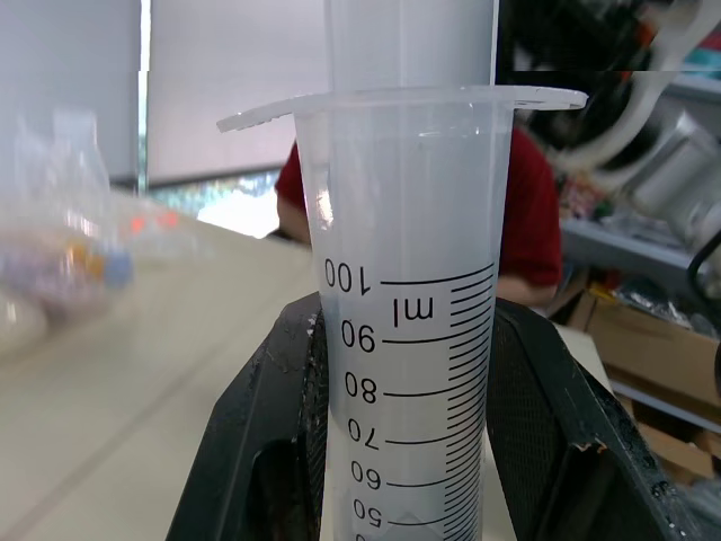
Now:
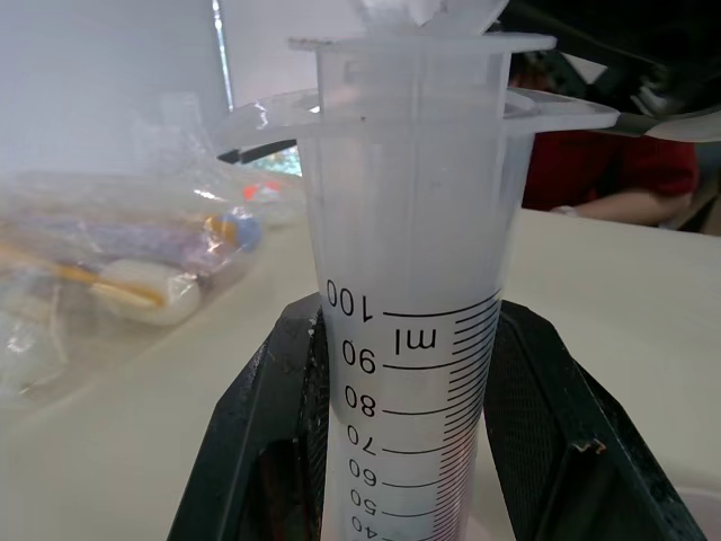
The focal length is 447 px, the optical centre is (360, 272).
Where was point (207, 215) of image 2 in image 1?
[72, 244]
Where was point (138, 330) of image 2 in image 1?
out of view
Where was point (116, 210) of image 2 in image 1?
out of view
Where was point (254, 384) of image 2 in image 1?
on the gripper
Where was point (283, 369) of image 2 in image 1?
on the gripper
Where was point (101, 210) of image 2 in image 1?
out of view
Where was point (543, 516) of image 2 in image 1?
on the gripper
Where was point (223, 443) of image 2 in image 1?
on the gripper
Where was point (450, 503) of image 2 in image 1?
on the gripper
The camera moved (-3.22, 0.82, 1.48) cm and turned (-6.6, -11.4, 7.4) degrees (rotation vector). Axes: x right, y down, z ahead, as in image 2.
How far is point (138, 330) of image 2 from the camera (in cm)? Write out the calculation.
In image 1: out of view, so can't triangulate
Depth by eye ≈ 31.0 cm
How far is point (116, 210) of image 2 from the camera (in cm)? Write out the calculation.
In image 1: out of view, so can't triangulate
Depth by eye ≈ 40.0 cm
